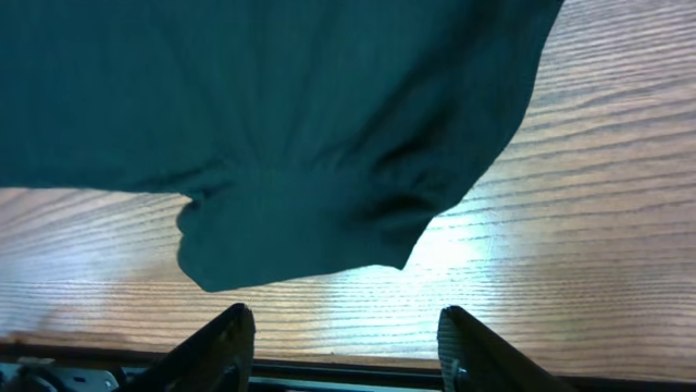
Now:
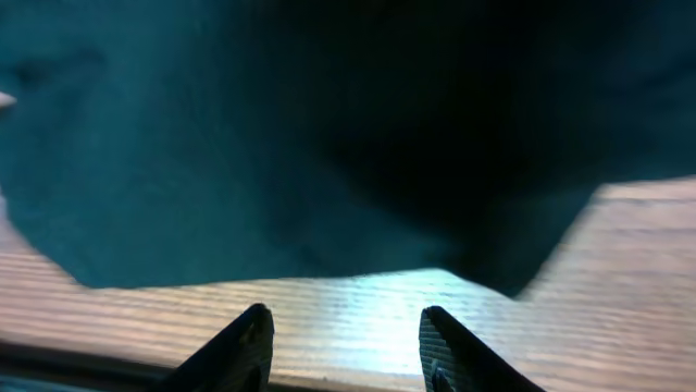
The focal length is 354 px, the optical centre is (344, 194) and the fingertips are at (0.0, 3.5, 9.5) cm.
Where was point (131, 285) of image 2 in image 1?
[233, 287]
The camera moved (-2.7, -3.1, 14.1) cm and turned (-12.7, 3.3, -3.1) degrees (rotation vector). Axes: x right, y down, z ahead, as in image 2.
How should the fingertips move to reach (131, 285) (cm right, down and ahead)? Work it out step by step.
Same point in image 1: (233, 287)
Lens distortion: small
Without the rotation = (233, 287) rotated by (12.7, -3.3, 3.1) degrees = (211, 201)
Shift in y = 201 - 285 = -84 px
Pixels from centre = 201 - 194 = 7 px
Depth = (focal length · move down - pixels from centre · move ahead) / shift = (354 · (-3.1) - 7 · 14.1) / (-84) = (-1097.4 - 98.7) / (-84) = -1196.1 / (-84) = 14.2 cm
Right of the camera = (x - centre x) · depth / focal length = (131 - 344) · 14.2 / 354 = -8.5 cm
Down from the camera = (y - centre y) · depth / focal length = (285 - 194) · 14.2 / 354 = 3.7 cm
Offset = (right, down, depth) - fingertips = (-8.5, 3.7, 14.2) - (0.0, 3.5, 9.5) = (-8.5, 0.2, 4.7) cm
Between the fingers? no
